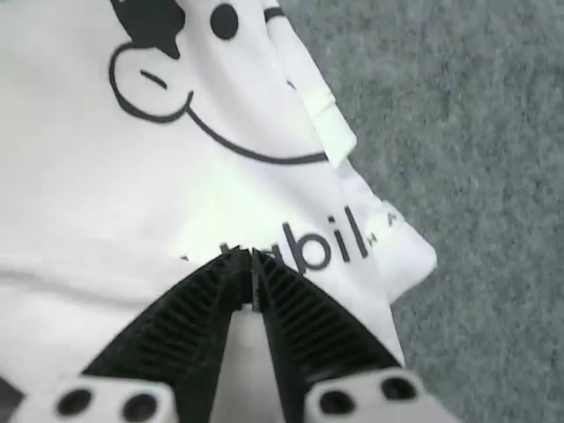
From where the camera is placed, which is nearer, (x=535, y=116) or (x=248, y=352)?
(x=248, y=352)

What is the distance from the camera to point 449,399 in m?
0.176

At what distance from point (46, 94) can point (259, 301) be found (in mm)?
101

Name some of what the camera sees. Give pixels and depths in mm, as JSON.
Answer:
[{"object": "white shirt", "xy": [133, 176], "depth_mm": 139}]

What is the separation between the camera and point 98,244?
0.134 metres

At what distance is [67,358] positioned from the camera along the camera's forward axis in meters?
0.131

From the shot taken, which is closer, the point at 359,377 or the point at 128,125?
the point at 359,377

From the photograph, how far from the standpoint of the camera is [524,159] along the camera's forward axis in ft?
0.648

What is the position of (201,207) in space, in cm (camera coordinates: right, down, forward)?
(-2.7, 0.0, 14.3)

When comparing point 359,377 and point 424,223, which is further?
point 424,223

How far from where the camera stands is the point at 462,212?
18.5 cm

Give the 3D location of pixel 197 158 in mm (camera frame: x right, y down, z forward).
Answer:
(-29, -18, 145)

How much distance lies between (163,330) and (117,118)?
0.271 ft

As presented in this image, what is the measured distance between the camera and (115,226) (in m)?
0.136

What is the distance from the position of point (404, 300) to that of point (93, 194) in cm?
13.0

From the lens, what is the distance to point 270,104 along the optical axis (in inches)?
6.03

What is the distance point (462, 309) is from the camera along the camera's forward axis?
0.593ft

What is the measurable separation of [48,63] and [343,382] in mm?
139
